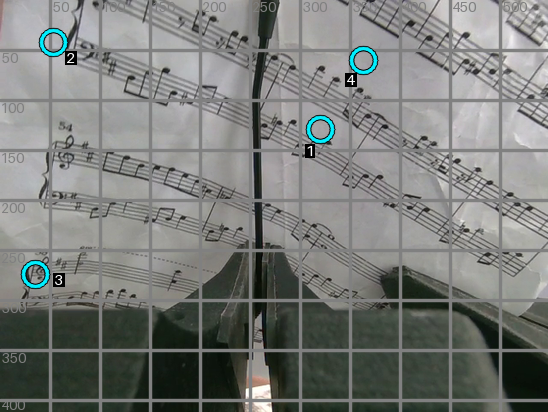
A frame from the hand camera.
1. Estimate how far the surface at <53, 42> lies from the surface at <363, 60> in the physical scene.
0.099 m.
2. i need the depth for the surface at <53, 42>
0.102 m.
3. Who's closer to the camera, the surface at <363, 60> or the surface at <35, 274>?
The surface at <363, 60>.
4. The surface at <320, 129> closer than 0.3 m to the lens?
Yes.
